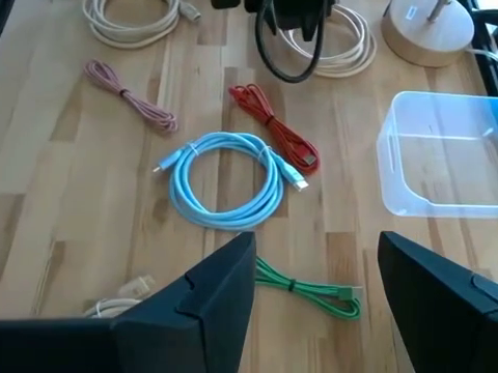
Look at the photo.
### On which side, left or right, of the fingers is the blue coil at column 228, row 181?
left

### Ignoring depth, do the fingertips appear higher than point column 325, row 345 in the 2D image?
yes

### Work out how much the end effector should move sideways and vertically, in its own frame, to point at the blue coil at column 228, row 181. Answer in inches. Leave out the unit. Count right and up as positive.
[-3.5, -3.5]

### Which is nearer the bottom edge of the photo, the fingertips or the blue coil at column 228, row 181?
the fingertips

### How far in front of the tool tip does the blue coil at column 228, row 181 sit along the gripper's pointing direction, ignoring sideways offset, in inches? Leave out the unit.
12.0

